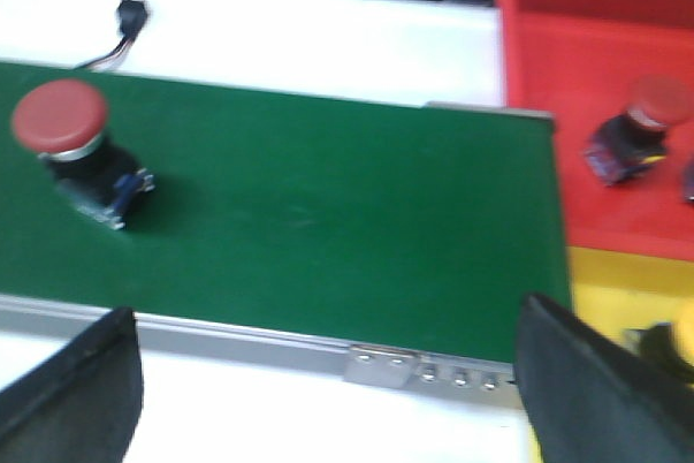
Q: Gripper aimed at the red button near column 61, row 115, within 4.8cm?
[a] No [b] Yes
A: a
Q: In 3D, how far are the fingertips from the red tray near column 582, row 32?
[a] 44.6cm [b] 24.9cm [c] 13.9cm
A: a
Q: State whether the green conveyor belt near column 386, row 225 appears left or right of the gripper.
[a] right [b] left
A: a
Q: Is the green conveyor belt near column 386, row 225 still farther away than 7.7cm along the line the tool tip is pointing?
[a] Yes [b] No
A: a
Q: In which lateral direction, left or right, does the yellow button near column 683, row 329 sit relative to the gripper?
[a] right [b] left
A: a
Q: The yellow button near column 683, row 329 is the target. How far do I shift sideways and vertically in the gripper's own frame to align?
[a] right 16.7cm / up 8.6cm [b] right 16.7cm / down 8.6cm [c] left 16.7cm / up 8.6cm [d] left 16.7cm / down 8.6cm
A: b
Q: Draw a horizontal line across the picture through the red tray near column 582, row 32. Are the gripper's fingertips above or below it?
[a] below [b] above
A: a
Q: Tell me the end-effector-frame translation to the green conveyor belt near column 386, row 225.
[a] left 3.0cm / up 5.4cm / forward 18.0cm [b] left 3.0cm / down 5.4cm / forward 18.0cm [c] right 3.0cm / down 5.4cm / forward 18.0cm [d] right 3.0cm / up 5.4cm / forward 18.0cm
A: c
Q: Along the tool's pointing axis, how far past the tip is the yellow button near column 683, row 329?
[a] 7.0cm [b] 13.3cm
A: b
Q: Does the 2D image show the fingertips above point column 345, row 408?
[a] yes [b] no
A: a
